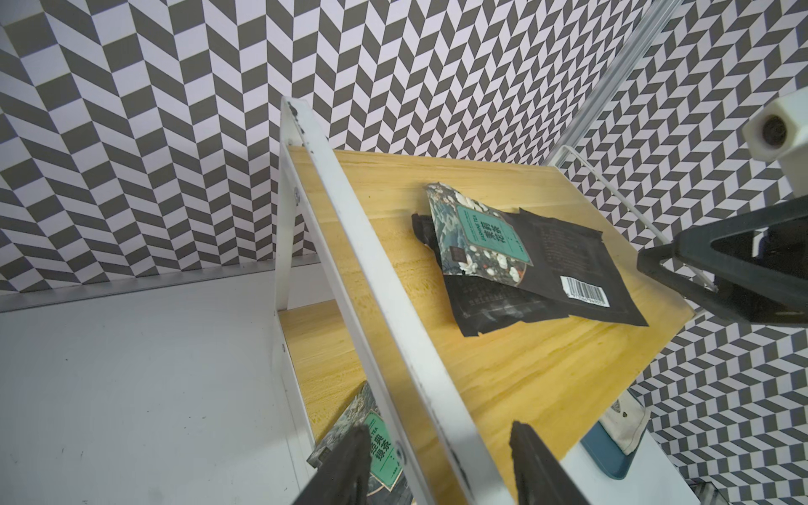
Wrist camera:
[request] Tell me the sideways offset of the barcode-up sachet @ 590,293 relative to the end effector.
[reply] Looks like 11.8 cm right.
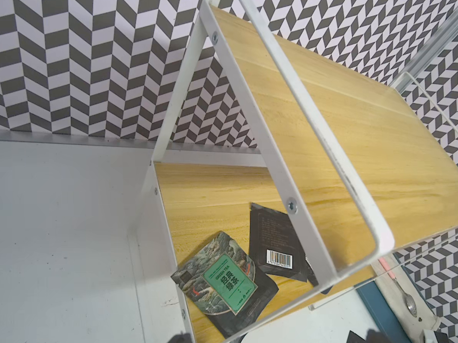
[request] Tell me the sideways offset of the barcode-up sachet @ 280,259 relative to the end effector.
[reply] Looks like 2.5 cm right.
